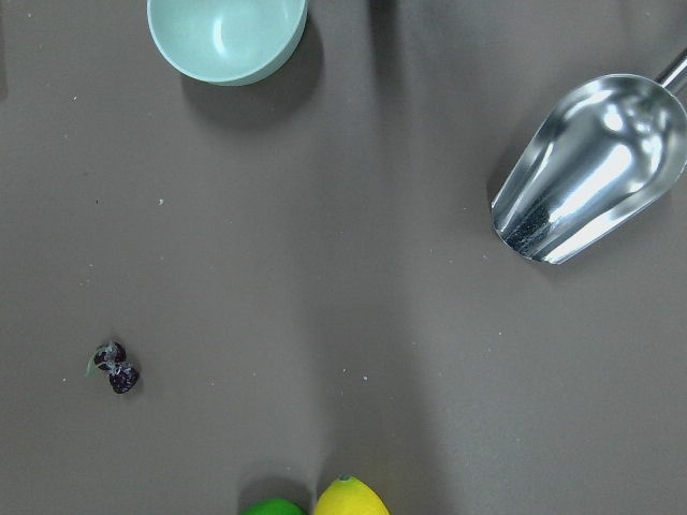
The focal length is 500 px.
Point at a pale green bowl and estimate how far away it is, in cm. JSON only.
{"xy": [220, 42], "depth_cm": 44.3}
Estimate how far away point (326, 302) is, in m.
0.43
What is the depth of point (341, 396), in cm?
42.8
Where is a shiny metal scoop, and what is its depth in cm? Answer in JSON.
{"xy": [607, 152], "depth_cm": 36.5}
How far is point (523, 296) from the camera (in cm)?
40.0
